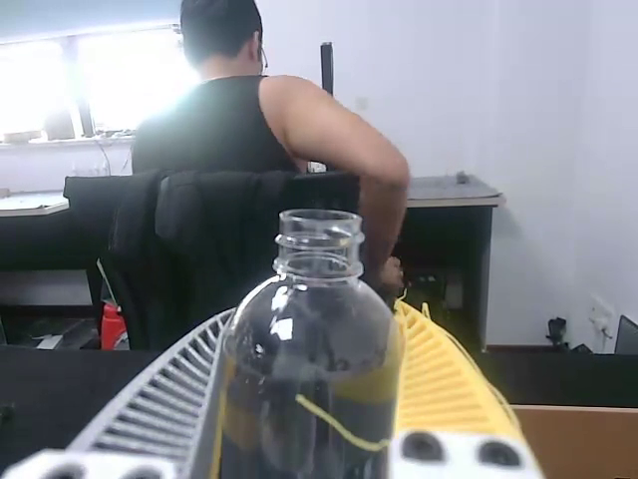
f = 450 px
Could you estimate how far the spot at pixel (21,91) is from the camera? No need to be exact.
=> ~2.3 m
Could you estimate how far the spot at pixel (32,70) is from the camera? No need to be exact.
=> ~2.2 m
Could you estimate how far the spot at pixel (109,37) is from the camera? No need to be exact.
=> ~2.2 m
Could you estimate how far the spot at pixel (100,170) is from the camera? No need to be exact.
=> ~2.3 m
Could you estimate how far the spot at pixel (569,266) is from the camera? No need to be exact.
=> ~1.7 m
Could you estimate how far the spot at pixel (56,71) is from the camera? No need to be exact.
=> ~2.2 m
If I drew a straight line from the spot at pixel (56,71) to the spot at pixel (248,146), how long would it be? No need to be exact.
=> ~1.9 m
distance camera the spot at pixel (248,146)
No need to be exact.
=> ~0.8 m
